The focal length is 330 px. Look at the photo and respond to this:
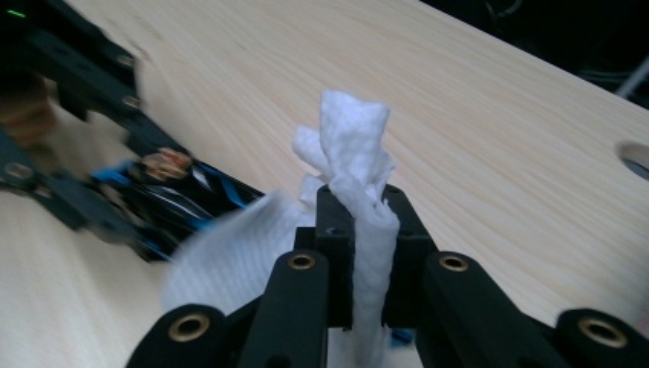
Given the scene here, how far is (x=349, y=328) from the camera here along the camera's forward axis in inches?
3.16

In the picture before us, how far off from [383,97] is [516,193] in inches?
5.15

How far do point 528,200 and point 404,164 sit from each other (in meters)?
0.088

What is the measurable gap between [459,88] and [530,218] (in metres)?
0.146

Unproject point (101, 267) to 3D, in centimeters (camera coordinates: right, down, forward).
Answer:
(-11.7, 4.4, 17.4)

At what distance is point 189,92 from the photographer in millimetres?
272

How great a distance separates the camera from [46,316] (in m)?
0.157

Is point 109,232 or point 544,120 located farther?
point 544,120

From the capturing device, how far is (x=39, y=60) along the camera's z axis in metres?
0.145

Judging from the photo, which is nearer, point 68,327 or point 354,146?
point 354,146

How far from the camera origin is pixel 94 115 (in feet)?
0.801

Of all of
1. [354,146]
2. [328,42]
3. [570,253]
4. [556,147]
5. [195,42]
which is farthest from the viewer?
[328,42]

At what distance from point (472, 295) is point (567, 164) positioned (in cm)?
25.7

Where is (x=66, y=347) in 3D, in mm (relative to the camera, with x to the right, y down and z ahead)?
(-117, 74, 150)

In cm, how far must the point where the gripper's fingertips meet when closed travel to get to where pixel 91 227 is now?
10.7

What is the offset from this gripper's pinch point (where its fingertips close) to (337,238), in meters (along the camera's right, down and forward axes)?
(-0.006, 0.004, -0.036)

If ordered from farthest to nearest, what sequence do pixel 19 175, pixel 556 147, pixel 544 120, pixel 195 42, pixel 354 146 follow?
pixel 195 42 → pixel 544 120 → pixel 556 147 → pixel 19 175 → pixel 354 146

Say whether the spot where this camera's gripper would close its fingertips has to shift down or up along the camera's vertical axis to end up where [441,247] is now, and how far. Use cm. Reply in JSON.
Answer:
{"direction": "down", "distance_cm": 2.9}

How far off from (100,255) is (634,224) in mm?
334

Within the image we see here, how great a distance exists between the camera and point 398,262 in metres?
0.078

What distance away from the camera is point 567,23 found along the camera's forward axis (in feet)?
4.268

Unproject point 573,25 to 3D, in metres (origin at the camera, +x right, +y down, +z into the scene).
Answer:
(0.973, -0.621, 1.282)

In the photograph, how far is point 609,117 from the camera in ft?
0.991

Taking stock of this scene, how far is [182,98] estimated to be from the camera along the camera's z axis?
0.266m

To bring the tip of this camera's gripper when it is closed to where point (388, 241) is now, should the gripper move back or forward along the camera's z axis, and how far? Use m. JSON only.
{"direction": "back", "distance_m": 0.035}

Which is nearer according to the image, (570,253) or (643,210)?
(570,253)

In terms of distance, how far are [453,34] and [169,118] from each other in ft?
1.057
